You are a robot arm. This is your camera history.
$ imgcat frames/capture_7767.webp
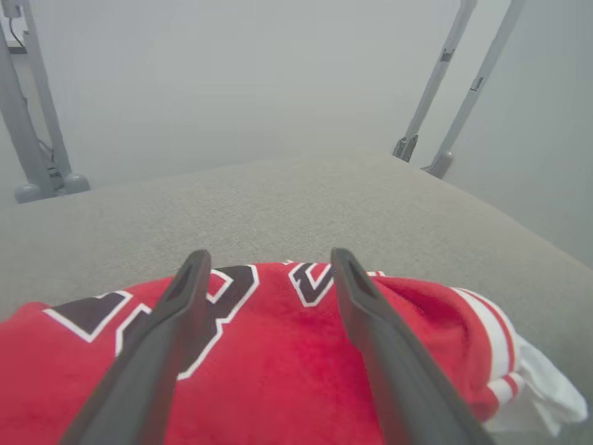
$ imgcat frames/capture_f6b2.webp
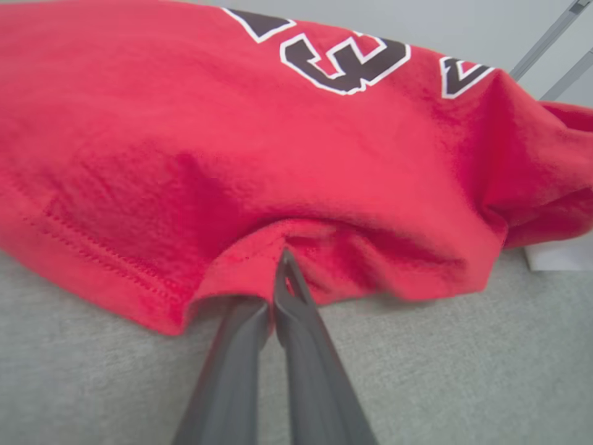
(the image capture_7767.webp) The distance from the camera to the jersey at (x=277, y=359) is 14.8 cm.
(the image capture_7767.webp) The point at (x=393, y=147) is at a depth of 104.6 cm.
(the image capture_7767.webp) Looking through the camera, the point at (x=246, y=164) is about 43.4 cm away.
